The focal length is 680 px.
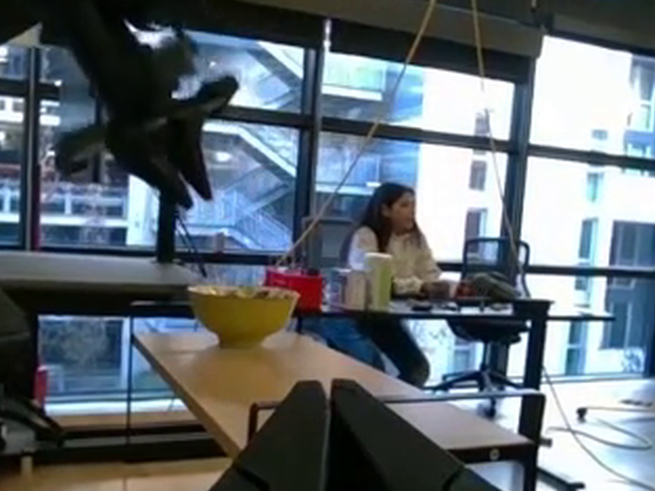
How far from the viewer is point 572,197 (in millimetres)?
4266

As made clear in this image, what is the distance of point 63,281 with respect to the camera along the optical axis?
120.0cm

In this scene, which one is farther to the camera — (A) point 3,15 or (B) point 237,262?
(B) point 237,262

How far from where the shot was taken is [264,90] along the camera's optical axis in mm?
3463

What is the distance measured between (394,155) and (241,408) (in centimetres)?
337.5

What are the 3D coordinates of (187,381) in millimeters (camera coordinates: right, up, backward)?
(-114, -110, -537)

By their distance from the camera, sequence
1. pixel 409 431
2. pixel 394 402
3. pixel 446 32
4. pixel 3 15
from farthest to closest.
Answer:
pixel 446 32, pixel 3 15, pixel 394 402, pixel 409 431

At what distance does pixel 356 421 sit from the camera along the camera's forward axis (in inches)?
3.41

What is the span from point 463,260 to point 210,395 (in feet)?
11.61

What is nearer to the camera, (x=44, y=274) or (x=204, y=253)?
(x=44, y=274)

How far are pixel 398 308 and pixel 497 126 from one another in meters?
1.79

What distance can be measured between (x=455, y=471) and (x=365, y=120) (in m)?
3.68

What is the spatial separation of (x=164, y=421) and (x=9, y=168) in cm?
249.8

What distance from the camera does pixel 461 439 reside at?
17.55 inches

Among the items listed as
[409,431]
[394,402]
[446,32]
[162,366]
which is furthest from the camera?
[446,32]

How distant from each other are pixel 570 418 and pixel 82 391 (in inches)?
98.25

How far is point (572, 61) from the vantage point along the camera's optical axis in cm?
418.6

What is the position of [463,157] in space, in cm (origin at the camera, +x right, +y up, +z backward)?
(74.8, 48.4, -393.9)

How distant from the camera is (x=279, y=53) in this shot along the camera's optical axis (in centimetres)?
347.5

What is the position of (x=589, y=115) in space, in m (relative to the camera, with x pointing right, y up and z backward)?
(1.543, 0.763, -4.264)

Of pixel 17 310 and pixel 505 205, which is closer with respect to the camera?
pixel 17 310

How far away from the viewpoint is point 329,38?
3.56m

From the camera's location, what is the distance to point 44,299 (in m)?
1.17
